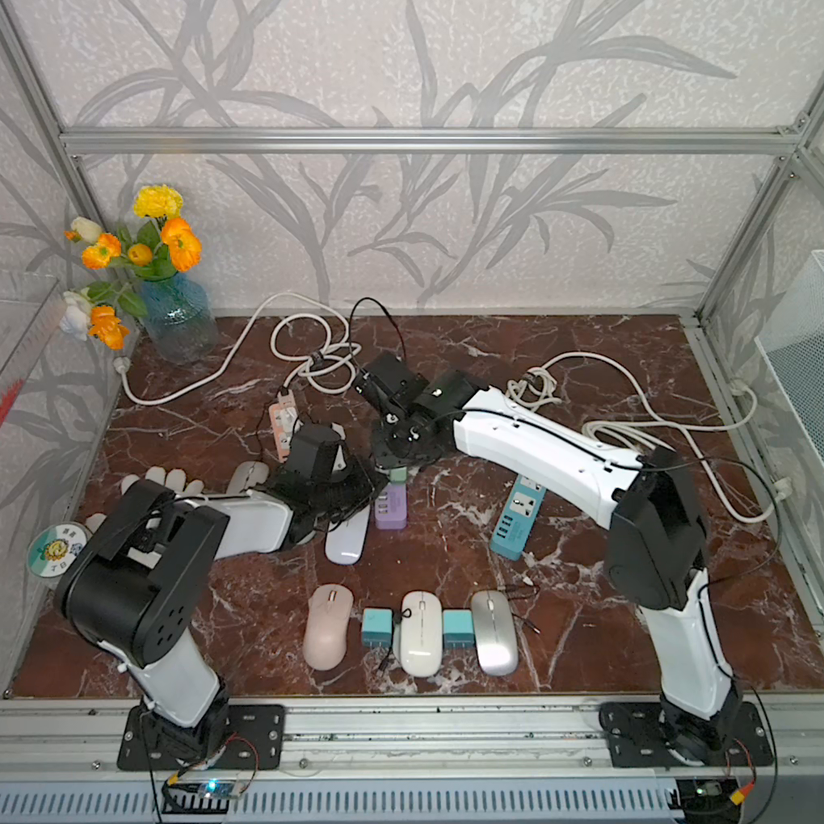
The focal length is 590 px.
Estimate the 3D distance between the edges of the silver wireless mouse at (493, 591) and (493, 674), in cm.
10.7
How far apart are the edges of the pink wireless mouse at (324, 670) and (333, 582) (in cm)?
11.2
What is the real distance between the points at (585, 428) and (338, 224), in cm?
58.3
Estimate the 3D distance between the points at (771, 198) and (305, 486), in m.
0.924
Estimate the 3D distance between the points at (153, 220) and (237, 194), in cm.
17.9
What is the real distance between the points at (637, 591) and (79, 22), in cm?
100.6
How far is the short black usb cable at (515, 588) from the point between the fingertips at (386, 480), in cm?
25.0
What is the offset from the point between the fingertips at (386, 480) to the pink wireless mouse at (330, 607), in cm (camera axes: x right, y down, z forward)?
-7.7, 15.4, -11.9
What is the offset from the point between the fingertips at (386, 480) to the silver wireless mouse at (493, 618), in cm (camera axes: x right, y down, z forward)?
15.2, 16.9, -12.0
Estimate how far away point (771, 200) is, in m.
1.031
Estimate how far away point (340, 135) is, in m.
0.958
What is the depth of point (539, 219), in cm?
111.2
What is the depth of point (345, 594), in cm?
85.5
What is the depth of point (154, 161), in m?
1.008
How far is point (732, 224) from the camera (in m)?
1.119
